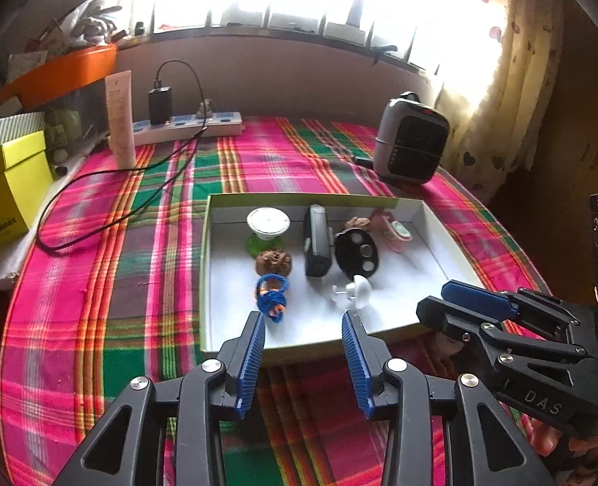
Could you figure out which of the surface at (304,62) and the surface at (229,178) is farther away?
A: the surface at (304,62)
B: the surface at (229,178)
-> A: the surface at (304,62)
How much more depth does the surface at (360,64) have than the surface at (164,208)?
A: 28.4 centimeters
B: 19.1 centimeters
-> A: 28.4 centimeters
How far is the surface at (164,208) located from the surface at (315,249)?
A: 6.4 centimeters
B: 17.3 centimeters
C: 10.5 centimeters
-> B: 17.3 centimeters
